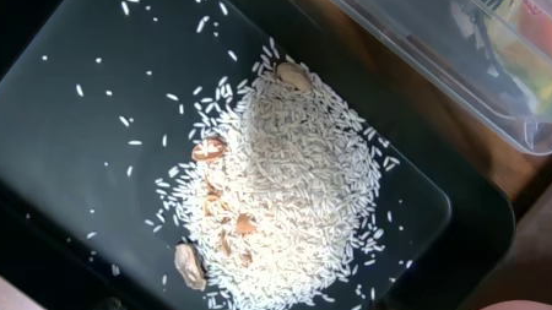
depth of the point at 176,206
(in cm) 22.1cm
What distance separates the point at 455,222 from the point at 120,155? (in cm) 19.8cm
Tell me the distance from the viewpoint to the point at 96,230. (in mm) 217mm
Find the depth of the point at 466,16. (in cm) 19.8cm
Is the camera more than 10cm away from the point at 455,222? Yes
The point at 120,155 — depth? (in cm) 21.6cm
